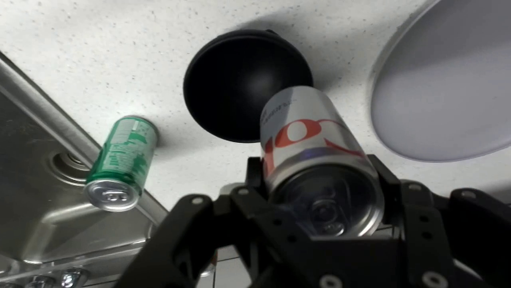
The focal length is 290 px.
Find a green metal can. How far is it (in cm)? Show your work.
Position in the image: (126, 154)
Opposite edges: (103, 209), (146, 119)
Apparent size = sqrt((146 - 103)^2 + (209 - 119)^2) = 100 px
Physical size: about 11.4 cm
Distance = focal length * physical size / apparent size = 290 * 11.4 / 100 = 33.1 cm
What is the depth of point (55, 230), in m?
0.691
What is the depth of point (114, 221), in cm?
65.6
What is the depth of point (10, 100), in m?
0.373
